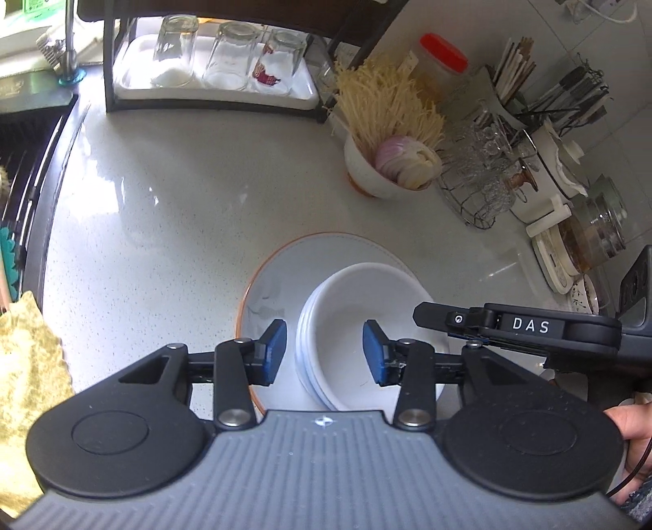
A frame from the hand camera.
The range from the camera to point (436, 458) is 47mm.
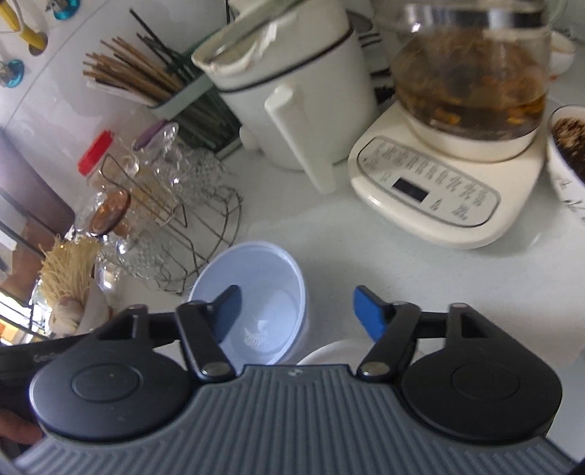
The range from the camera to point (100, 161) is 344mm.
